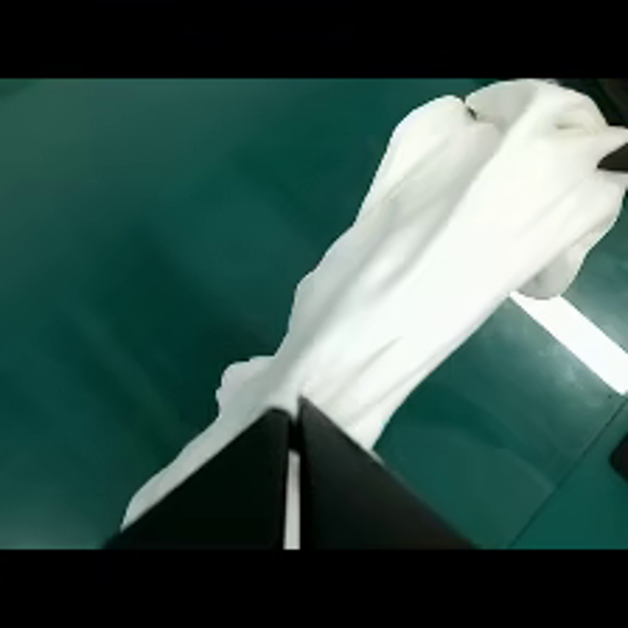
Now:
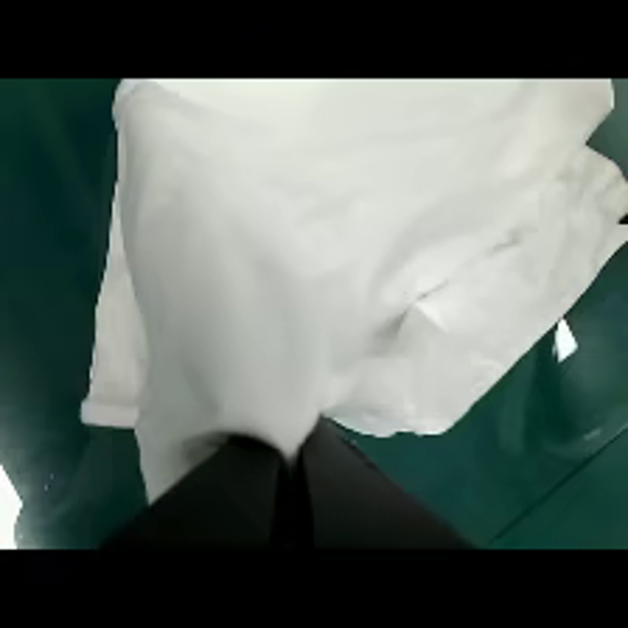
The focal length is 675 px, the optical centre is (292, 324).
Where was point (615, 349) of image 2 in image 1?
[542, 417]
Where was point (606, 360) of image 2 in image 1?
[536, 430]
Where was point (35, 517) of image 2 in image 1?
out of view
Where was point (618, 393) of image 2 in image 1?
[555, 457]
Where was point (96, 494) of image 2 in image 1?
out of view
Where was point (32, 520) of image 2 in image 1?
out of view
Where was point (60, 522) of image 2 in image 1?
out of view
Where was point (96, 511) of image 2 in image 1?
out of view
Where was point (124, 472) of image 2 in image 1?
out of view
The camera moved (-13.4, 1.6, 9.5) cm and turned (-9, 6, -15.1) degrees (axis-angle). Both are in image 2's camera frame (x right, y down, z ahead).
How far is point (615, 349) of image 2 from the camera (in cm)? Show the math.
In image 1: (542, 417)
Lens distortion: small
With the camera's turn undone = (542, 417) rotated by (9, -6, 15.1) degrees = (444, 360)
Shift in x = 444 - 615 = -171 px
Pixels from centre = 444 - 292 = 152 px
Depth = (focal length × move right - pixels from centre × move ahead) / shift = (675 × (-13.4) - 152 × 9.5) / (-171) = (-9045 - 1444) / (-171) = -10489 / (-171) = 61.3 cm
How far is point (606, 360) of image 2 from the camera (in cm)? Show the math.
In image 1: (536, 430)
Lens distortion: small
With the camera's turn undone = (536, 430) rotated by (9, -6, 15.1) degrees = (435, 371)
Shift in x = 435 - 606 = -171 px
Pixels from centre = 435 - 292 = 143 px
Depth = (focal length × move right - pixels from centre × move ahead) / shift = (675 × (-13.4) - 143 × 9.5) / (-171) = (-9045 - 1358.5) / (-171) = -10403.5 / (-171) = 60.8 cm
